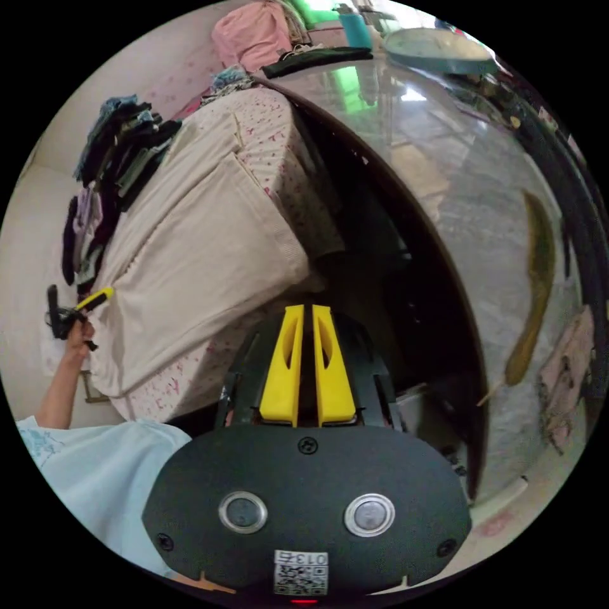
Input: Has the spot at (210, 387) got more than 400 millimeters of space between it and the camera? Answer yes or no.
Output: No.
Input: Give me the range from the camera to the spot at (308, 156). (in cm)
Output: About 23 centimeters.
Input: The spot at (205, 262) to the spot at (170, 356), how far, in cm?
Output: About 14 centimeters.
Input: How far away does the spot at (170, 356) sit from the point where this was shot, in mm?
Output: About 196 millimeters.
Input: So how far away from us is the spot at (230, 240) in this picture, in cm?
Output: About 18 centimeters.
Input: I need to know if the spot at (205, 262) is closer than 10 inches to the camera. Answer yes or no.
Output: Yes.
